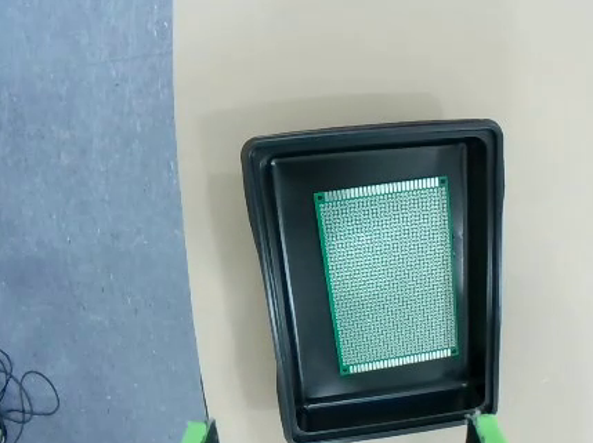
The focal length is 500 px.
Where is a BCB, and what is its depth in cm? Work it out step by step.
Location: (387, 278)
Edge pixels: (326, 284), (453, 265)
Span in pixels = √((453 − 326)² + (284 − 265)²) = 128 px
Actual span ≈ 7.9 cm
Depth = focal length × actual span / span in pixels = 500 × 7.9 / 128 = 30.9 cm
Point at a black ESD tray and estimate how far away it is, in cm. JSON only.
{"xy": [271, 301], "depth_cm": 26.5}
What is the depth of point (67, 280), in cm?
114.4
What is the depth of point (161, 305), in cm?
119.5
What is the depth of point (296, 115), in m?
0.27
